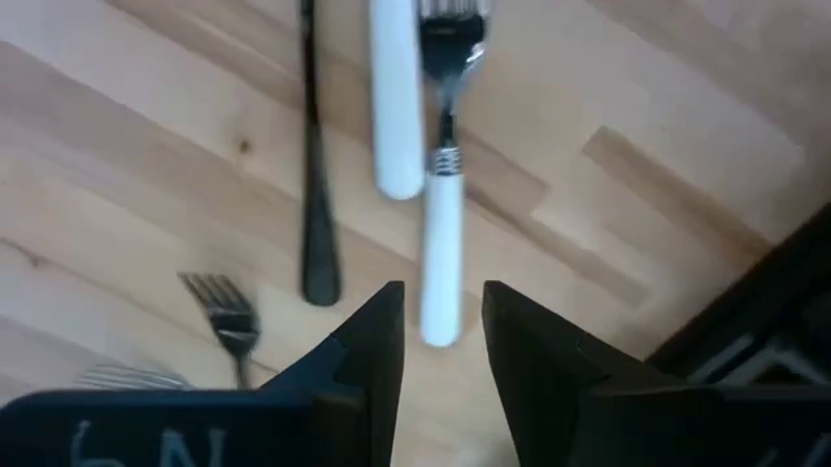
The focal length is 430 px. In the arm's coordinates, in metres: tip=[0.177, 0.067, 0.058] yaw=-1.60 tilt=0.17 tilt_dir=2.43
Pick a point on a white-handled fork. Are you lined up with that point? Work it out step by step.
White-handled fork: pixel (443, 260)
Going straight down, the gripper lands at: (459, 203)
Error right in the picture ≈ -0.005 m
Error up in the picture ≈ -0.025 m
Picture right, in the arm's axes = (cos(yaw), sin(yaw)) = (cos(-1.60), sin(-1.60)) = (-0.029, -1.000)
Picture up, in the arm's axes = (-sin(yaw), cos(yaw)) = (1.000, -0.029)
Move = error right * picture right + error up * picture up = -0.005 * (-0.029, -1.000) + (-0.025) * (1.000, -0.029) = (-0.025, 0.006) m
Target = tip + move = (0.177, 0.067) + (-0.025, 0.006) = (0.152, 0.073) m
Length of the move = sqrt((-0.025)^2 + 0.006^2) = 0.026 m
Lined up (within 0.02 m)? 0.026 >= 0.02, so no
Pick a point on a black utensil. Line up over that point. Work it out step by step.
Black utensil: pixel (313, 169)
Going straight down, the gripper lands at: (459, 203)
Error right in the picture ≈ -0.056 m
Error up in the picture ≈ 0.011 m
Picture right, in the arm's axes = (cos(yaw), sin(yaw)) = (cos(-1.60), sin(-1.60)) = (-0.029, -1.000)
Picture up, in the arm's axes = (-sin(yaw), cos(yaw)) = (1.000, -0.029)
Move = error right * picture right + error up * picture up = -0.056 * (-0.029, -1.000) + 0.011 * (1.000, -0.029) = (0.013, 0.056) m
Target = tip + move = (0.177, 0.067) + (0.013, 0.056) = (0.190, 0.123) m
Length of the move = sqrt(0.013^2 + 0.056^2) = 0.057 m
Lined up before moving (within 0.02 m)? 0.057 >= 0.02, so no
